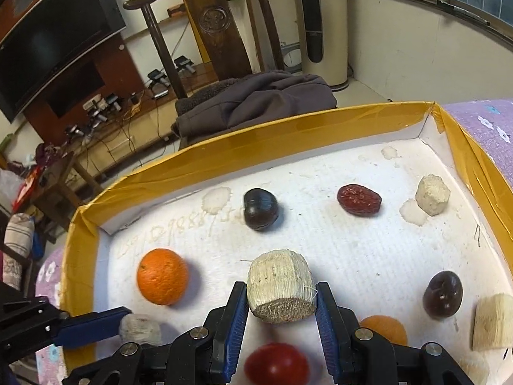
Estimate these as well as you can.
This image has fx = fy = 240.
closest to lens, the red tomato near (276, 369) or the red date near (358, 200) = the red tomato
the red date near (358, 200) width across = 2.0 cm
